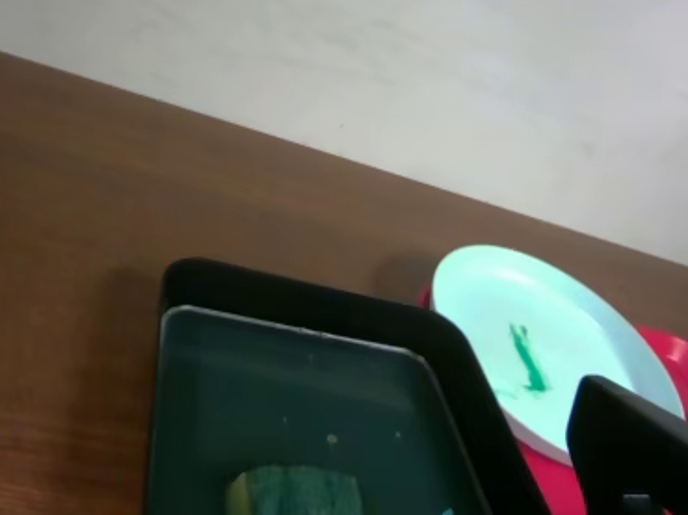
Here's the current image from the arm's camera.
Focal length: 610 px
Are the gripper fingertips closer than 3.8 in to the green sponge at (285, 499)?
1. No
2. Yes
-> 1. No
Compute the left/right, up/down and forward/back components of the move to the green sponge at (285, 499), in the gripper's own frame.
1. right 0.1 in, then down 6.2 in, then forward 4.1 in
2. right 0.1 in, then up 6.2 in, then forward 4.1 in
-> 1. right 0.1 in, then down 6.2 in, then forward 4.1 in
